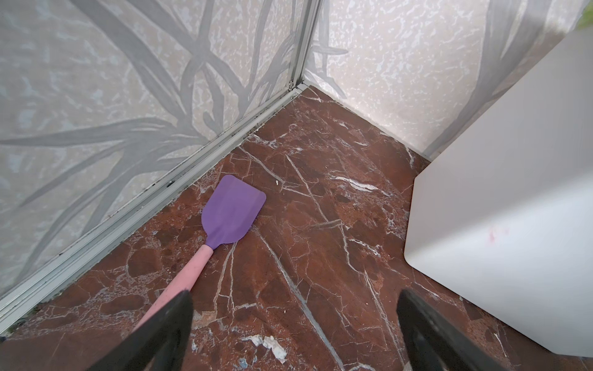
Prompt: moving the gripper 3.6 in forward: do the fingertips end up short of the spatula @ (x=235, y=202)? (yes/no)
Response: yes

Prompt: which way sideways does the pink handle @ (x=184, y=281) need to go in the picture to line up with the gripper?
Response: right

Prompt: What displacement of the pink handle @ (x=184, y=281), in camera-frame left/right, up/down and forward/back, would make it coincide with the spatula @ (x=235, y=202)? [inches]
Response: right: 1.6 / up: 3.1 / forward: 2.6

